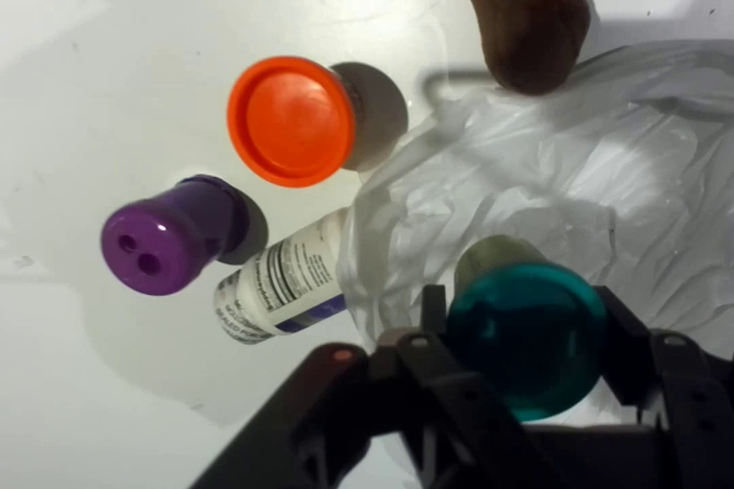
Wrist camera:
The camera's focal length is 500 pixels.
If the camera wanted to lean toward the green container at x=525, y=331, which way would it lean, right or left?
A. right B. left
A
Would the green container at x=525, y=331 be cut away before the middle if you cropped the photo bit by bit from its right side?
A. no B. yes
B
